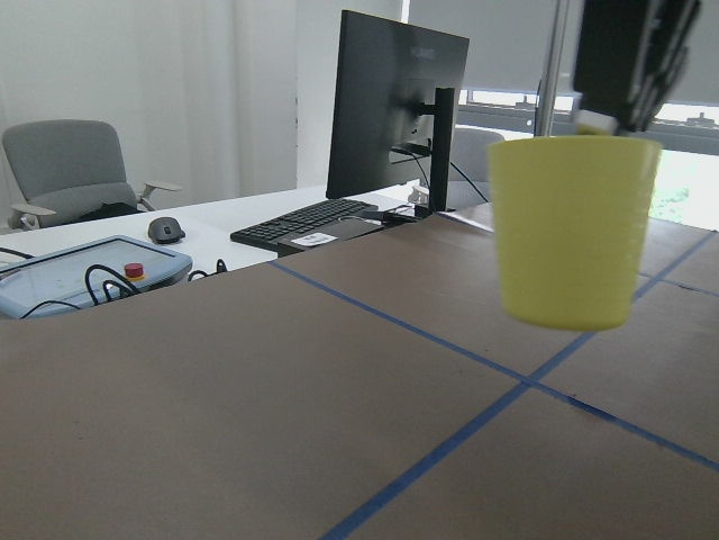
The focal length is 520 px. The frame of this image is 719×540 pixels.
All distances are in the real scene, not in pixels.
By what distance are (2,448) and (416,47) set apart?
3.029 ft

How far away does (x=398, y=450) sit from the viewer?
38.2cm

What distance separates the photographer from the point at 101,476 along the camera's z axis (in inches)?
13.51

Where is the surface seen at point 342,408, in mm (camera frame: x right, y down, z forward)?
(-14, 111, 424)

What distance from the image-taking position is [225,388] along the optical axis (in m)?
0.442

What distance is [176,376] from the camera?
456 mm

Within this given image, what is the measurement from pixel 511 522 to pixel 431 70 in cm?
94.9

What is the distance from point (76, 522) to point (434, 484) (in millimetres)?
223

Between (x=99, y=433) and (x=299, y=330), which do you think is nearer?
(x=99, y=433)

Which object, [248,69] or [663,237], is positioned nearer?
[663,237]

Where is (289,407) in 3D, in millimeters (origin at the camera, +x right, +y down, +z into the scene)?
(-57, 110, 422)

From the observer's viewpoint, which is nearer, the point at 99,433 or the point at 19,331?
the point at 99,433

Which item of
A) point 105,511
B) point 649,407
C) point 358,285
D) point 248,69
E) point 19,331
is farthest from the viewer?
point 248,69

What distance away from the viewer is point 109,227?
1114 mm

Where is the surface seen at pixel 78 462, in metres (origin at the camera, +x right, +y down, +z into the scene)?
(-0.191, 0.129, 0.353)

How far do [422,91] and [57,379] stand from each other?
87.3 cm

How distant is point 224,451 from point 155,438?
0.177 ft

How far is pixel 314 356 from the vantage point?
49.8cm

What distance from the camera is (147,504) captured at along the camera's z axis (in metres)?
0.324

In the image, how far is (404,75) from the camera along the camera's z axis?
39.37 inches

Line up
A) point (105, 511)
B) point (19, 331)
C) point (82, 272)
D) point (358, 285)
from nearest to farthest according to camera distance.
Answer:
point (105, 511), point (19, 331), point (358, 285), point (82, 272)

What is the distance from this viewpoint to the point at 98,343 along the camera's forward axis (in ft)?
1.635

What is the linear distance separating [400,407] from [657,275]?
53.1 centimetres
